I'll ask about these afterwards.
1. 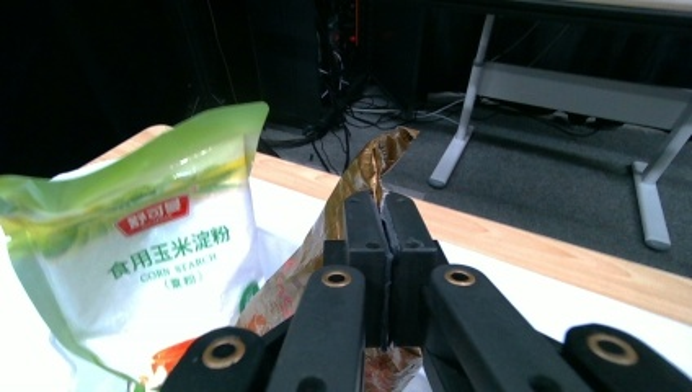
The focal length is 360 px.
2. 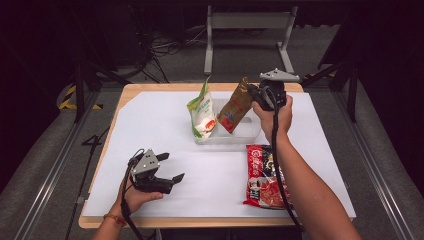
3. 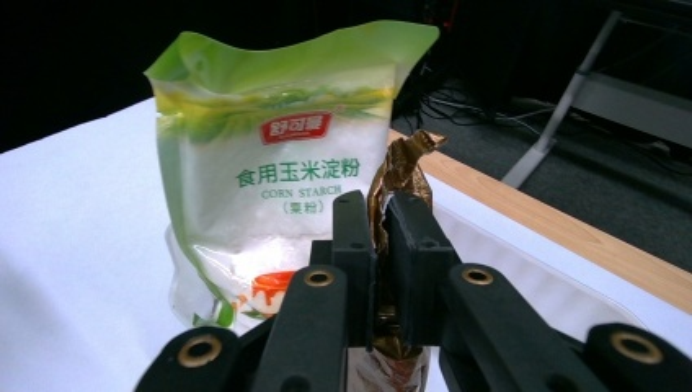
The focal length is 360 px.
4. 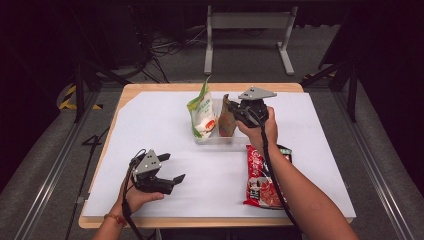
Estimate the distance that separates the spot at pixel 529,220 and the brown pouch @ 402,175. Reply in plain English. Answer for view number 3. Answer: Roughly 12.6in in a straight line.
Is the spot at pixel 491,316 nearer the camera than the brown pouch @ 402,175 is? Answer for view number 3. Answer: Yes.
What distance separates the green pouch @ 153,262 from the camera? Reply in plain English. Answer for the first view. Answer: About 8.6in from the camera.
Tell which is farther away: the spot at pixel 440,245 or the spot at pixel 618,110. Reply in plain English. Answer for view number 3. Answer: The spot at pixel 618,110 sits farther back.
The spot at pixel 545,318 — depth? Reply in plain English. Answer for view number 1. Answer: It's roughly 12.2in from the lens.
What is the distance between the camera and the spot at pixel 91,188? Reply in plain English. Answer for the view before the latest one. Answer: The spot at pixel 91,188 sits about 13.2in away.
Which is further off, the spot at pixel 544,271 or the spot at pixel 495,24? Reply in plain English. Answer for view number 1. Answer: Farther: the spot at pixel 495,24
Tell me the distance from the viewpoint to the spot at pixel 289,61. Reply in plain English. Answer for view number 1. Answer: That's 60.2in.
